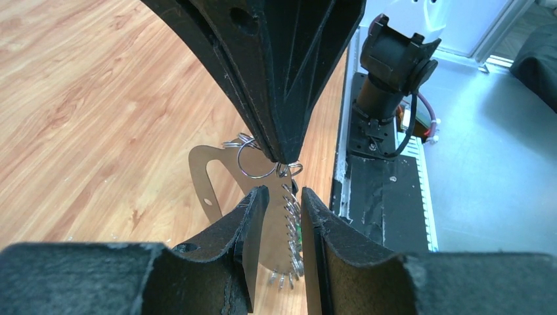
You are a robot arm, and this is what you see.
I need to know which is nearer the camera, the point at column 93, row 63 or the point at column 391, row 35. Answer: the point at column 391, row 35
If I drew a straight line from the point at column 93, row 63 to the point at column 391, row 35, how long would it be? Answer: ~440 millimetres
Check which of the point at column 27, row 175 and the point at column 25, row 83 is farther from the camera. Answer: the point at column 25, row 83
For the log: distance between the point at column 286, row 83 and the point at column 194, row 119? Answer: ~316 millimetres
